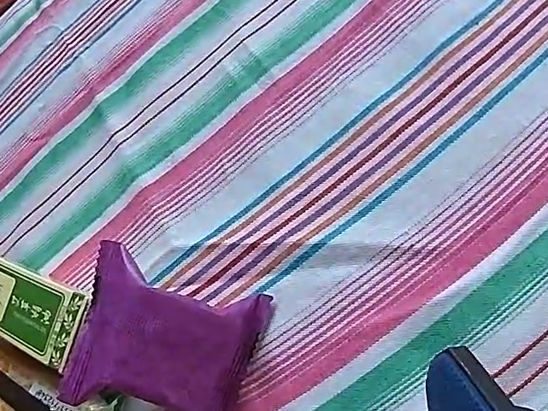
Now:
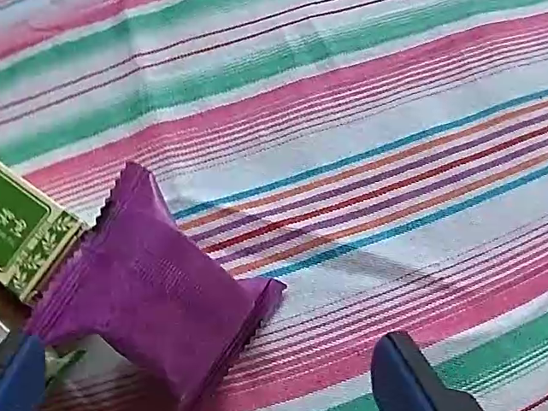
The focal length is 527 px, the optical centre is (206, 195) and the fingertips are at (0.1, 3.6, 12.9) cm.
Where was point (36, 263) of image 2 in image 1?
[63, 341]
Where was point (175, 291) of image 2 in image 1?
[156, 338]
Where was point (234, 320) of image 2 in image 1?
[225, 344]
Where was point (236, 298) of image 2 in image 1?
[219, 326]
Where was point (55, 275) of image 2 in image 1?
[74, 347]
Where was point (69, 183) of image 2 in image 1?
[90, 264]
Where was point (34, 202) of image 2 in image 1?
[52, 293]
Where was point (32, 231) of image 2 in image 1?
[55, 317]
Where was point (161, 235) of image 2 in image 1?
[134, 294]
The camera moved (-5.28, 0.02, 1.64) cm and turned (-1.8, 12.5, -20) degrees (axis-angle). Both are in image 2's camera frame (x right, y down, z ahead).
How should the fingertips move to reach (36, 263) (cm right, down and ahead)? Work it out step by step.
Match in image 1: (63, 341)
Lens distortion: small
With the camera's turn undone = (63, 341) rotated by (1.8, -12.5, 20) degrees = (-111, 253)
Shift in x = -111 − 36 = -147 px
Pixels from centre = -111 − 206 = -317 px
Depth = (focal length × move right − pixels from centre × move ahead) / shift = (527 × (-5.28) − (-317) × 1.64) / (-147) = (-2782.56 − (-519.88)) / (-147) = -2262.68 / (-147) = 15.4 cm
Right of the camera ≈ -5.2 cm
Down from the camera ≈ 2.1 cm
From the fingertips = (right, down, depth) − fingertips = (-5.2, 2.1, 15.4) − (0.1, 3.6, 12.9) = (-5.3, -1.5, 2.5) cm
Would the fingertips close on that exact spot? no
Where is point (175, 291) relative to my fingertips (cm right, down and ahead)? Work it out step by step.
Match in image 1: (156, 338)
Lens distortion: small
With the camera's turn undone = (156, 338) rotated by (1.8, -12.5, 20) degrees = (-8, 281)
Shift in x = -8 − 175 = -183 px
Pixels from centre = -8 − 206 = -214 px
Depth = (focal length × move right − pixels from centre × move ahead) / shift = (527 × (-5.28) − (-214) × 1.64) / (-183) = (-2782.56 − (-350.96)) / (-183) = -2431.6 / (-183) = 13.3 cm
Right of the camera = (x − centre x) × depth / focal length = (175 − 206) × 13.3 / 527 = -0.8 cm
Down from the camera = (y − centre y) × depth / focal length = (291 − 195) × 13.3 / 527 = 2.4 cm
From the fingertips = (right, down, depth) − fingertips = (-0.8, 2.4, 13.3) − (0.1, 3.6, 12.9) = (-0.9, -1.2, 0.4) cm
Would the fingertips close on that exact spot? maybe
